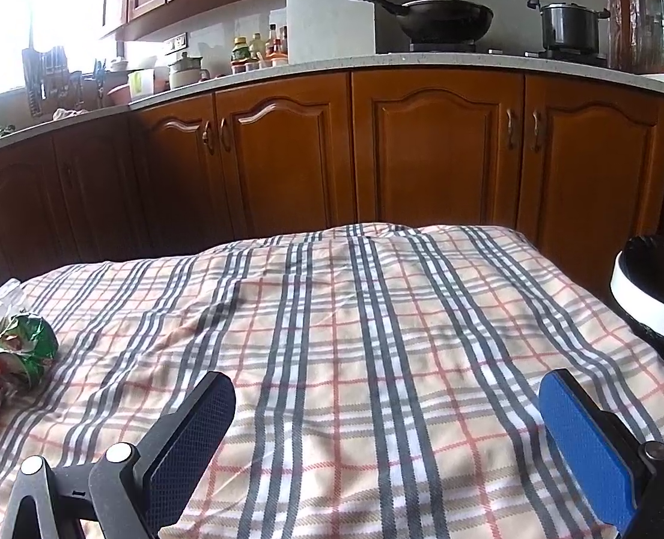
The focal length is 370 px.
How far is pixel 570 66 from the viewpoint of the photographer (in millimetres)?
681

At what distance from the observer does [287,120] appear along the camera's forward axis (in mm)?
1031

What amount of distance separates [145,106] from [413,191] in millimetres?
1037

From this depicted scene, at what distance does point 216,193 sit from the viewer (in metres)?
1.224

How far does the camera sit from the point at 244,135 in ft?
3.606

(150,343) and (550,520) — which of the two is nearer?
(550,520)

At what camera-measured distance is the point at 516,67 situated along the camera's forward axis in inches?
29.26

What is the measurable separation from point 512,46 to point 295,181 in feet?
3.283

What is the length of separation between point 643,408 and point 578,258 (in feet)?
2.942

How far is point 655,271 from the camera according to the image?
34.9cm

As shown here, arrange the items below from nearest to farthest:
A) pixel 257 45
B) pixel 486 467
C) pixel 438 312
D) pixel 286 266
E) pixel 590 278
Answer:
pixel 486 467 → pixel 438 312 → pixel 286 266 → pixel 590 278 → pixel 257 45

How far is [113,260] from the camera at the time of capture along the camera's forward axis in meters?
1.245

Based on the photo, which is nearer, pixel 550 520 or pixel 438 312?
pixel 550 520

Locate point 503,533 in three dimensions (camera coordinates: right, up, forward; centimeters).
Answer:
(8.0, -13.5, 13.8)

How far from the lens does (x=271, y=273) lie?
17.32 inches

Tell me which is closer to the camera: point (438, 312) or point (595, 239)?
point (438, 312)

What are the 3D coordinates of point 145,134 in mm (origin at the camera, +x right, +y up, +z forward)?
(-730, 505, 1231)

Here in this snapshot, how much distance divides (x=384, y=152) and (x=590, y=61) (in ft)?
2.422

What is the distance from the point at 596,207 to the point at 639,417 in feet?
2.881

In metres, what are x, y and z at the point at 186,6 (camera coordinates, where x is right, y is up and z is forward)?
(-0.745, 1.223, 1.344)

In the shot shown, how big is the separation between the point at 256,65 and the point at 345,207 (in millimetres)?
751

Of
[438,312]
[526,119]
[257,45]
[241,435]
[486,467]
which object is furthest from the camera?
[257,45]

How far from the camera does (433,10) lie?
888 millimetres
